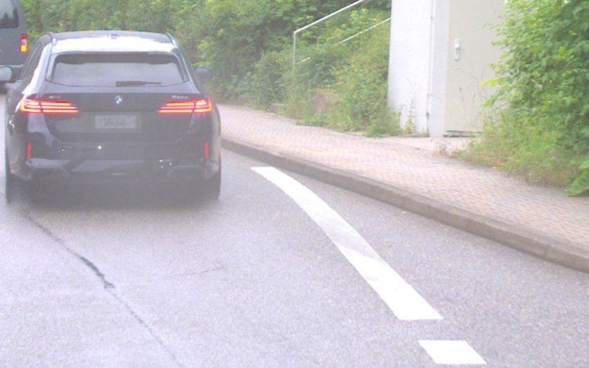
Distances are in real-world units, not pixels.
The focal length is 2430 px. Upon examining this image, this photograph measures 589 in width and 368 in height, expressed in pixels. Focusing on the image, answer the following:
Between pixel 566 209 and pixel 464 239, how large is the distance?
5.58ft

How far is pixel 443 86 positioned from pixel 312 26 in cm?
837

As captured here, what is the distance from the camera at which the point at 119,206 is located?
67.2 feet

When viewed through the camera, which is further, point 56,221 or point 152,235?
point 56,221

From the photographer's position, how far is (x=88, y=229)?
66.0 ft

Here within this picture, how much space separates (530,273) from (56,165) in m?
5.63

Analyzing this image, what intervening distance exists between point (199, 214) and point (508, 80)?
10.5m

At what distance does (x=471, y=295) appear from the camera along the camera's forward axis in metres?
14.9

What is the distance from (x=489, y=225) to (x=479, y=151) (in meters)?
7.34

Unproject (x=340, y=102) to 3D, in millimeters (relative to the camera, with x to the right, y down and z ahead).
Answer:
(631, -1118, 33737)

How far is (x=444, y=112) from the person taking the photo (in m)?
30.6

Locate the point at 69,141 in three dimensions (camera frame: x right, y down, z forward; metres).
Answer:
(-1.87, -0.35, 20.26)

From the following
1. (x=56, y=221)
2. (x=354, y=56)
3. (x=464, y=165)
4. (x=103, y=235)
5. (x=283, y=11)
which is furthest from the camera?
(x=283, y=11)

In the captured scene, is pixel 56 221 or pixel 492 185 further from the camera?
pixel 492 185

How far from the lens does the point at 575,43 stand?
2200cm

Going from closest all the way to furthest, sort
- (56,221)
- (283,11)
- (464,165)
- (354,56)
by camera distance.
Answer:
(56,221), (464,165), (354,56), (283,11)

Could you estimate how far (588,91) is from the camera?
21727 millimetres

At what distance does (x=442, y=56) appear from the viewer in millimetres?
30457

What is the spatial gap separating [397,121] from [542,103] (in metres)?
5.13

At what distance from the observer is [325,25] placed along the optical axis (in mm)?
35675

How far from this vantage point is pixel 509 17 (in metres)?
30.2

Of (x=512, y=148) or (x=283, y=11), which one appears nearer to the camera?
(x=512, y=148)

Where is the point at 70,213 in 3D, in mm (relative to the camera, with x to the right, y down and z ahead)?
(-1860, 241, 20278)
